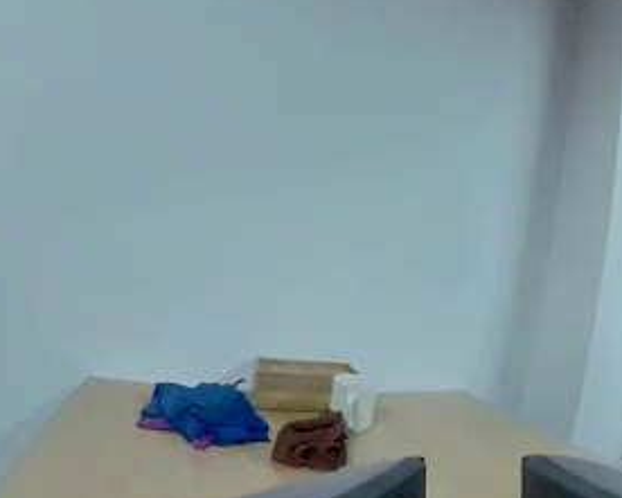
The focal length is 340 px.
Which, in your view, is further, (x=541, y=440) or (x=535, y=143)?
(x=535, y=143)

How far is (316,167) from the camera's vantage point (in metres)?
0.85

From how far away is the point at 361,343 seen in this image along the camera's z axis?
34.17 inches

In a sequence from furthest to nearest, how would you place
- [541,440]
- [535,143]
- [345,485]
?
[535,143], [541,440], [345,485]

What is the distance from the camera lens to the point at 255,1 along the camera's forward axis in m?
0.82

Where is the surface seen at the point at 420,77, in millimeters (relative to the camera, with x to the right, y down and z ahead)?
(274, -496, 898)

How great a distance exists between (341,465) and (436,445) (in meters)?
0.20

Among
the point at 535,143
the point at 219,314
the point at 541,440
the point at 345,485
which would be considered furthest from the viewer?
the point at 535,143

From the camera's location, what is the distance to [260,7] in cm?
82.2

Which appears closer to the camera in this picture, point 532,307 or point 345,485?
point 345,485

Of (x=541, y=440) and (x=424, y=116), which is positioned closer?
(x=541, y=440)

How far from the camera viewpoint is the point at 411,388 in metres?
0.90

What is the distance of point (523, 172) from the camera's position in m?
0.98

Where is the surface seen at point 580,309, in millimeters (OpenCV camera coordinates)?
(870, 198, 870)

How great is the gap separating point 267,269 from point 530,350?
36.97 inches

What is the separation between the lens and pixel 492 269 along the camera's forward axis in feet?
3.13

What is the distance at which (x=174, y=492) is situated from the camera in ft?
1.33

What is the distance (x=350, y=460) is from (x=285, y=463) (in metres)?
0.11

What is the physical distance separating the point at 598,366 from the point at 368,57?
120.4cm

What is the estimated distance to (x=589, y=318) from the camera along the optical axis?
0.84 m

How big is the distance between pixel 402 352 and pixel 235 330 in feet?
1.41

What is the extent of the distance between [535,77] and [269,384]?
4.226 ft

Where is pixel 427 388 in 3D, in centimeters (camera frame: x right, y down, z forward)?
(31.5, 41.2, 90.9)
